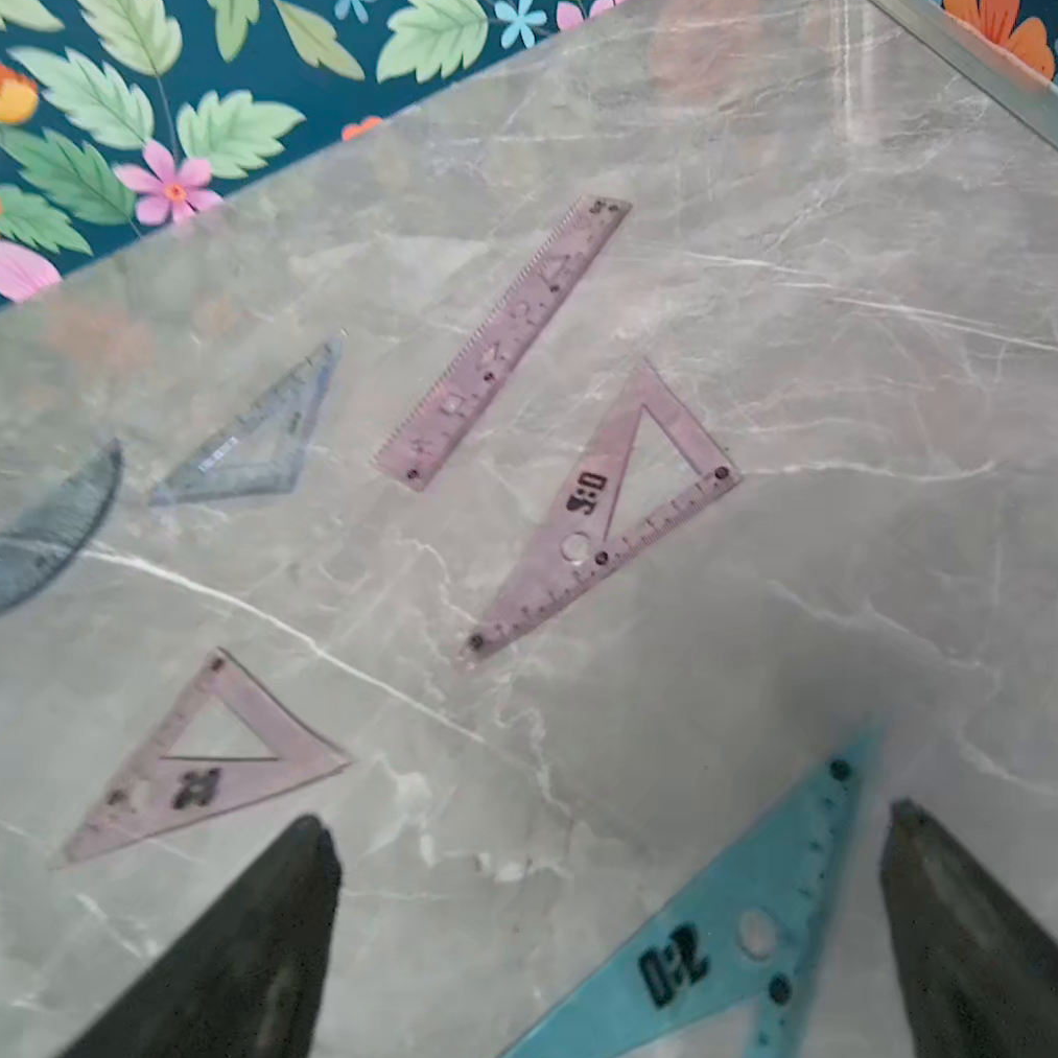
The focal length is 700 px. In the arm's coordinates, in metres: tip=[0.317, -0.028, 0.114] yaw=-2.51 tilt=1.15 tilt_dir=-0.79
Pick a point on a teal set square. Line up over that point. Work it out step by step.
Teal set square: at (802, 851)
Where the gripper would land: (727, 935)
Gap right in the picture: about 0.021 m
Gap up in the picture: about 0.017 m
Picture right, in the arm's axes = (cos(yaw), sin(yaw)) = (cos(-2.51), sin(-2.51)) = (-0.807, -0.590)
Picture up, in the arm's axes = (-sin(yaw), cos(yaw)) = (0.590, -0.807)
Move = gap right * picture right + gap up * picture up = 0.021 * (-0.807, -0.590) + 0.017 * (0.590, -0.807) = (-0.007, -0.026) m
New position = tip + move = (0.317, -0.028) + (-0.007, -0.026) = (0.310, -0.054) m
Length of the move = sqrt((-0.007)^2 + (-0.026)^2) = 0.027 m
Lined up before the move (within 0.02 m)? 0.027 >= 0.02, so no
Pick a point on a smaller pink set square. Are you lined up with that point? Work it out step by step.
Smaller pink set square: at (194, 785)
Where the gripper would land: (727, 935)
Gap right in the picture: about -0.176 m
Gap up in the picture: about 0.044 m
Picture right, in the arm's axes = (cos(yaw), sin(yaw)) = (cos(-2.51), sin(-2.51)) = (-0.807, -0.590)
Picture up, in the arm's axes = (-sin(yaw), cos(yaw)) = (0.590, -0.807)
Move = gap right * picture right + gap up * picture up = -0.176 * (-0.807, -0.590) + 0.044 * (0.590, -0.807) = (0.168, 0.068) m
New position = tip + move = (0.317, -0.028) + (0.168, 0.068) = (0.485, 0.040) m
Length of the move = sqrt(0.168^2 + 0.068^2) = 0.181 m
Lined up (within 0.02 m)? 0.181 >= 0.02, so no
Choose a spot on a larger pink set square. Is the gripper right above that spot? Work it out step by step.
Larger pink set square: at (580, 521)
Where the gripper would land: (727, 935)
Gap right in the picture: about -0.037 m
Gap up in the picture: about 0.116 m
Picture right, in the arm's axes = (cos(yaw), sin(yaw)) = (cos(-2.51), sin(-2.51)) = (-0.807, -0.590)
Picture up, in the arm's axes = (-sin(yaw), cos(yaw)) = (0.590, -0.807)
Move = gap right * picture right + gap up * picture up = -0.037 * (-0.807, -0.590) + 0.116 * (0.590, -0.807) = (0.098, -0.072) m
New position = tip + move = (0.317, -0.028) + (0.098, -0.072) = (0.415, -0.100) m
Length of the move = sqrt(0.098^2 + (-0.072)^2) = 0.122 m
Lined up (within 0.02 m)? 0.122 >= 0.02, so no
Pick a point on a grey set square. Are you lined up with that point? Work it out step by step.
Grey set square: at (233, 478)
Where the gripper would land: (727, 935)
Gap right in the picture: about -0.202 m
Gap up in the picture: about 0.166 m
Picture right, in the arm's axes = (cos(yaw), sin(yaw)) = (cos(-2.51), sin(-2.51)) = (-0.807, -0.590)
Picture up, in the arm's axes = (-sin(yaw), cos(yaw)) = (0.590, -0.807)
Move = gap right * picture right + gap up * picture up = -0.202 * (-0.807, -0.590) + 0.166 * (0.590, -0.807) = (0.261, -0.015) m
New position = tip + move = (0.317, -0.028) + (0.261, -0.015) = (0.578, -0.043) m
Length of the move = sqrt(0.261^2 + (-0.015)^2) = 0.261 m
Lined up (within 0.02 m)? 0.261 >= 0.02, so no
